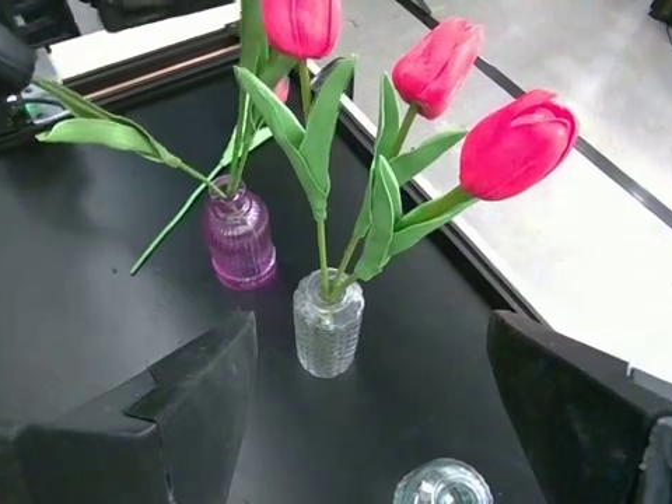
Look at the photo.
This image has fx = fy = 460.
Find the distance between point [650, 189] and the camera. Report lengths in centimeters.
174.6 centimeters
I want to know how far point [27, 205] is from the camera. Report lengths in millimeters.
516 millimeters
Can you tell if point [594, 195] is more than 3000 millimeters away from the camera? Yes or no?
no
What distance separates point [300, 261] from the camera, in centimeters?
49.5 centimeters
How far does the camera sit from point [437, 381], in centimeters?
43.3 centimeters
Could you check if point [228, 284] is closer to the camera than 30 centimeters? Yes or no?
no
